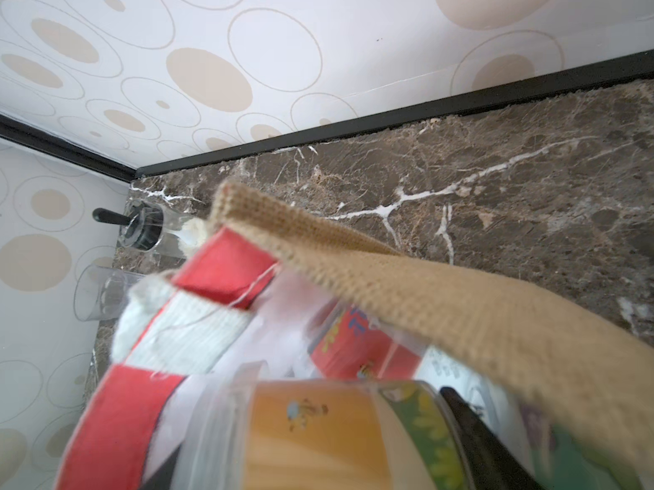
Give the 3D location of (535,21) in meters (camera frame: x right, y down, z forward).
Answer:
(0.183, -0.183, 0.238)

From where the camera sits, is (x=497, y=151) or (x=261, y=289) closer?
(x=261, y=289)

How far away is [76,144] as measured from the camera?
0.601m

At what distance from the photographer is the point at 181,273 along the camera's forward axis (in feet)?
0.302

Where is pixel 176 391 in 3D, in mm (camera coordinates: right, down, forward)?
(-65, 59, 125)

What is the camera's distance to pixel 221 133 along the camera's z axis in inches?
19.10

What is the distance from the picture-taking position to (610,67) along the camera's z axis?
0.804ft

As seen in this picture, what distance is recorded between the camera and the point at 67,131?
55.4 centimetres

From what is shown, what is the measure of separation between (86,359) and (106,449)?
704 mm

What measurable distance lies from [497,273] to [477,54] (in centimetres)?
20.4

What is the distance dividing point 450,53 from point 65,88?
529 mm

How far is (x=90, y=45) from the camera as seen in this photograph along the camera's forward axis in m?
0.342

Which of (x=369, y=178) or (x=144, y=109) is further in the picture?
(x=144, y=109)

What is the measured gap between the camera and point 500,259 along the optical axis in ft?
0.821

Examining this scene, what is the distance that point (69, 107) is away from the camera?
473mm

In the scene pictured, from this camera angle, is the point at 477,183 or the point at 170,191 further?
the point at 170,191

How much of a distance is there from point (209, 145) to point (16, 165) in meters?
0.371
